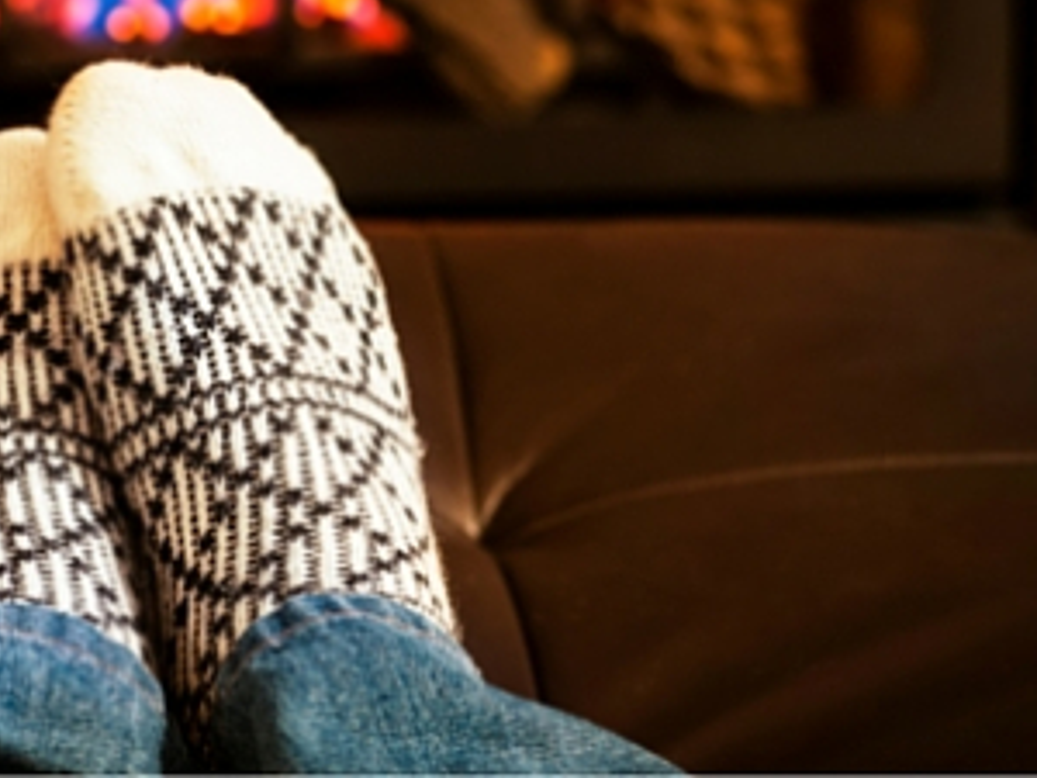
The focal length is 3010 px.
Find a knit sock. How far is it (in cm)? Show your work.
Pixel: (236, 361)
Edge pixels: (146, 70), (305, 589)
Apparent size = √((305 - 146)² + (589 - 70)²) = 543 px
Physical size ≈ 19.1 cm
Distance from the camera = focal length × physical size / apparent size = 3010 × 19.1 / 543 = 105.9 cm
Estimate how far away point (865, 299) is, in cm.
119.2
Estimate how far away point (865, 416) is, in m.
1.13
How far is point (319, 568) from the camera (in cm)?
98.8
